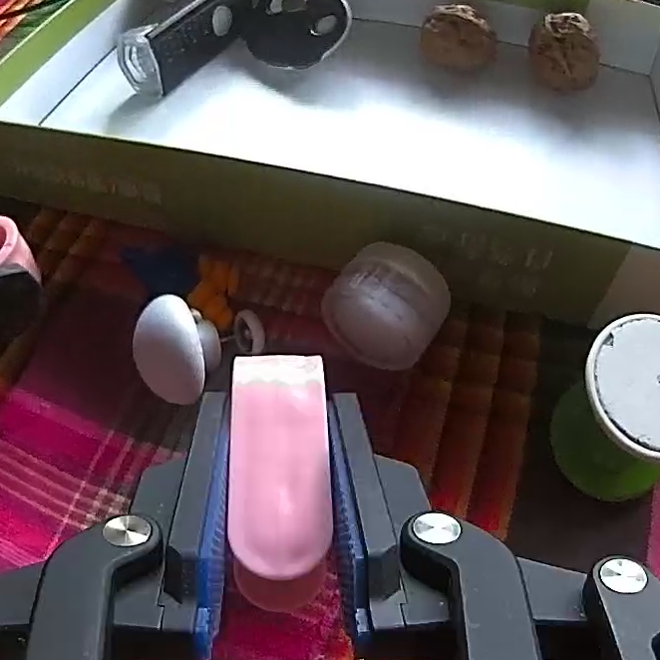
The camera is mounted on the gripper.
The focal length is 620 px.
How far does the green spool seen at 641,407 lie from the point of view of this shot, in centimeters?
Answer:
10.2 cm.
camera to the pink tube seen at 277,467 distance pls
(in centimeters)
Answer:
10.0 cm.
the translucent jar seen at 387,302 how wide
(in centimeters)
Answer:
2.6 cm.
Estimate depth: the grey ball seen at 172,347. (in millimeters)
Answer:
133 mm.
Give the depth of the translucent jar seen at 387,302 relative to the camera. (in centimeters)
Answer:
13.3 cm.
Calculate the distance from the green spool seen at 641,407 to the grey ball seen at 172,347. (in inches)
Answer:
3.9 in.
